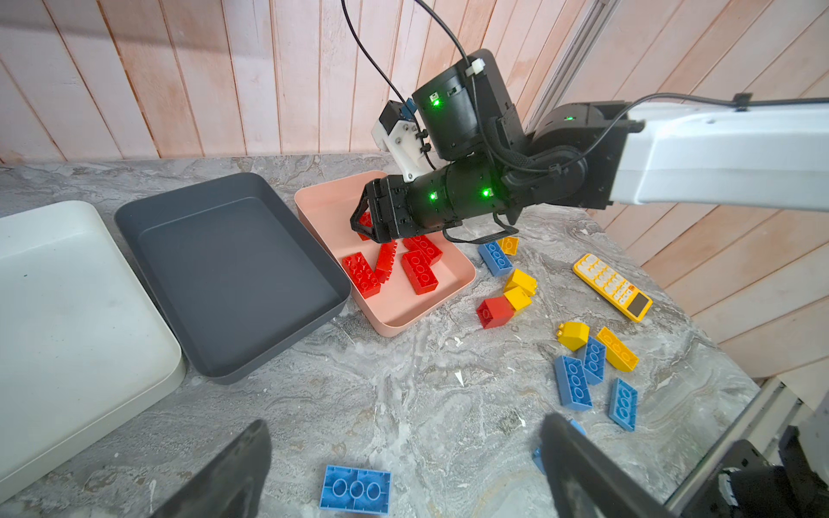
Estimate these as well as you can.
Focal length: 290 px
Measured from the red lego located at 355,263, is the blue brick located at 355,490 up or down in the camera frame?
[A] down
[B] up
[A]

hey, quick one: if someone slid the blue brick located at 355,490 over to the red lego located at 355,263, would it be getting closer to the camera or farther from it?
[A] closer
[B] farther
[B]

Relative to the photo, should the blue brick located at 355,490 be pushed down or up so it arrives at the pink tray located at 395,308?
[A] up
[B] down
[A]

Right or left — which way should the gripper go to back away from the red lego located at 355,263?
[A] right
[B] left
[A]

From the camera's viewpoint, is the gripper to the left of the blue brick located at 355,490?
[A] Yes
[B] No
[B]

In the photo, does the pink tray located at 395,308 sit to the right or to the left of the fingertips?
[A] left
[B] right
[A]

